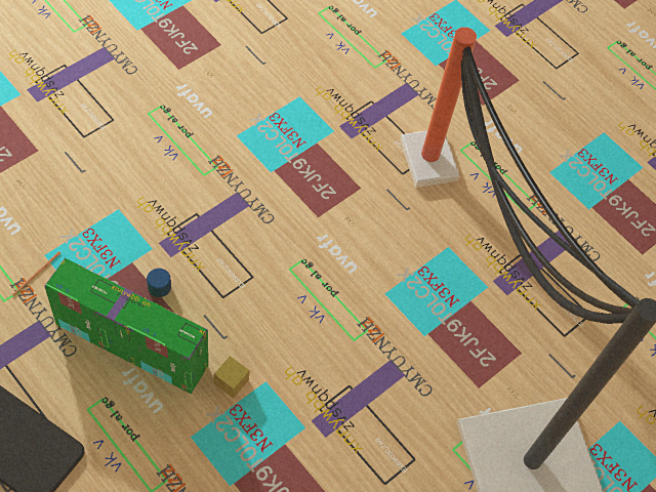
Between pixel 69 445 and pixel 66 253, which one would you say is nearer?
pixel 69 445

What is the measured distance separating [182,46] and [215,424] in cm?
51.8

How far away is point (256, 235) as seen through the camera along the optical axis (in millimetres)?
1277

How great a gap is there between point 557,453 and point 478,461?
0.087 meters

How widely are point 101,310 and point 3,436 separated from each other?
0.169 meters

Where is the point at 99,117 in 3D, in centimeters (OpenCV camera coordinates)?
(-28.2, -15.9, 134.1)

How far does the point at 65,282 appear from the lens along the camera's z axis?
1.121m

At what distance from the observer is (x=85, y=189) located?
4.226ft

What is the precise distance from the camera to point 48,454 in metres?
1.118

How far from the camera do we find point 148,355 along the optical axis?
3.731ft

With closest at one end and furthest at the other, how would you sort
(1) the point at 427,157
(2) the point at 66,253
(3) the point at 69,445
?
(3) the point at 69,445 → (2) the point at 66,253 → (1) the point at 427,157

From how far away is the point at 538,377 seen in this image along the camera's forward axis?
1.218 meters

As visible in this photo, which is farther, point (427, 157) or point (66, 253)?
point (427, 157)

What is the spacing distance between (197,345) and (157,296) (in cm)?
14.5

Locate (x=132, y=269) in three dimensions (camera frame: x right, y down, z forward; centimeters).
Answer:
(-22.3, 2.6, 124.1)

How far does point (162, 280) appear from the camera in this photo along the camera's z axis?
121.2cm

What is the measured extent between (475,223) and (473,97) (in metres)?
0.212

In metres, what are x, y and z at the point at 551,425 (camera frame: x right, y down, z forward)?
(0.217, 0.174, 1.055)

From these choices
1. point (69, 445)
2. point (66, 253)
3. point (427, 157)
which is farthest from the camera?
point (427, 157)

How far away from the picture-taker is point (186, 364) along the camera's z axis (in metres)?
1.106

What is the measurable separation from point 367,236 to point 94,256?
12.54 inches

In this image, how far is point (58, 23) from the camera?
1409 mm
